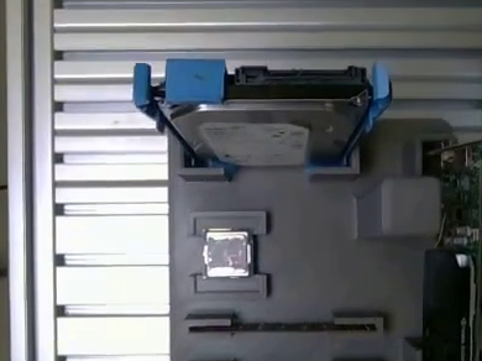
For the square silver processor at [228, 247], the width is 3.5 cm.
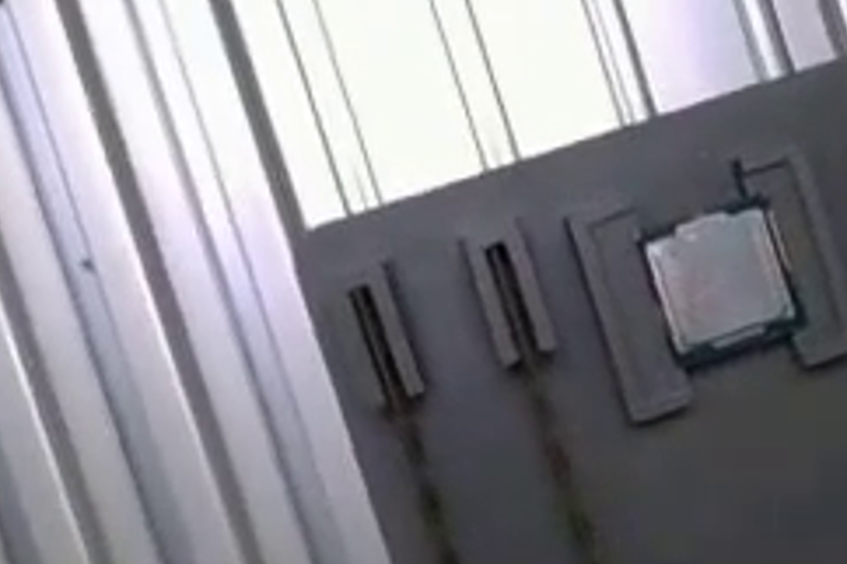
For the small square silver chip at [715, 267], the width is 3.4 cm.
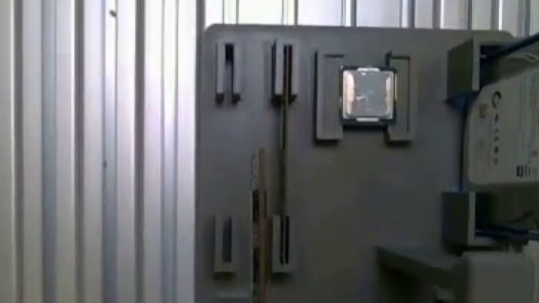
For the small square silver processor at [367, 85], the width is 3.3 cm.
